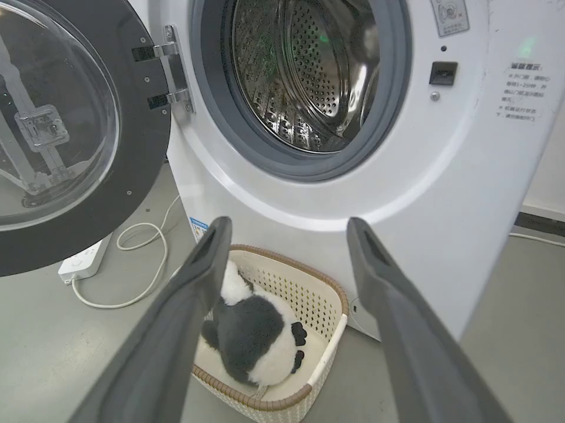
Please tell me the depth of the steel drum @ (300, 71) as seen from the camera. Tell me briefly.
I'd say 74.7 cm.
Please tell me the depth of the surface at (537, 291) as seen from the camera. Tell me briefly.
I'd say 60.9 cm.
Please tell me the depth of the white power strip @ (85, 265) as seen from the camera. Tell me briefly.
I'd say 78.4 cm.
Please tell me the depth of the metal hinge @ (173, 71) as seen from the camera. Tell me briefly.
I'd say 48.3 cm.
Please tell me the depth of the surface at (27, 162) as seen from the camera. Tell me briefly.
I'd say 37.9 cm.
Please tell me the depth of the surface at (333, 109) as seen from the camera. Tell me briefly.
I'd say 75.0 cm.
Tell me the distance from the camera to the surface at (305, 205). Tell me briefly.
It's 47.9 cm away.
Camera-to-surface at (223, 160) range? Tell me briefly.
Roughly 54.7 cm.
